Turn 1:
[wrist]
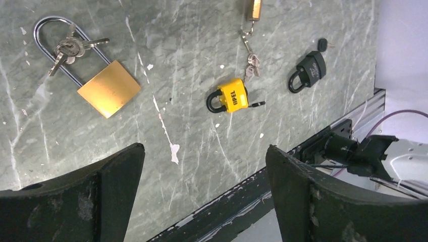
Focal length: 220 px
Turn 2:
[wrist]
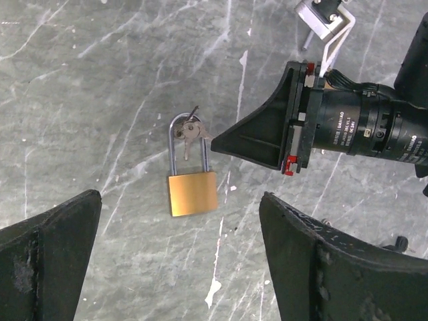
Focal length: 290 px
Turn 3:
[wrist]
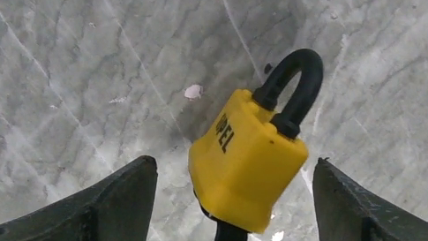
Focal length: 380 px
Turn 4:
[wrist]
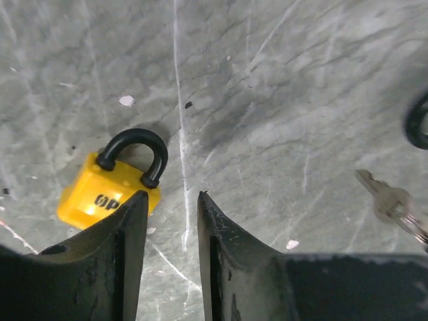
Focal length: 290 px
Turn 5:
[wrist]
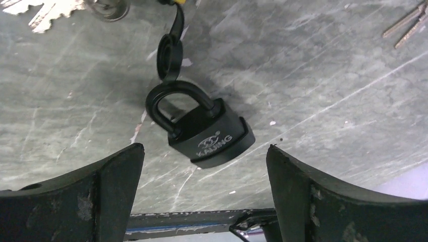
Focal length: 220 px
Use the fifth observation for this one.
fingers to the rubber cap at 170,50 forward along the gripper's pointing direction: 0.4 in
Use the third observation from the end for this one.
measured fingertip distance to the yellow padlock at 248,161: 1.1 in
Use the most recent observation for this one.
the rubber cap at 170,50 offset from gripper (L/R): left: 0.6 in
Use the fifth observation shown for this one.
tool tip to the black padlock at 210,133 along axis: 0.5 in
